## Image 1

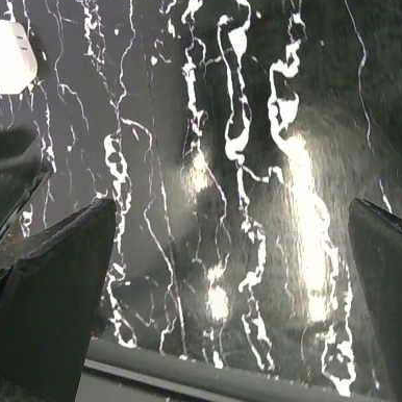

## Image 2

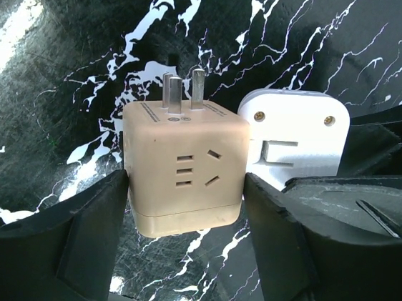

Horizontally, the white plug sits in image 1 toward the left.
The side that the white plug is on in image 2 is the right.
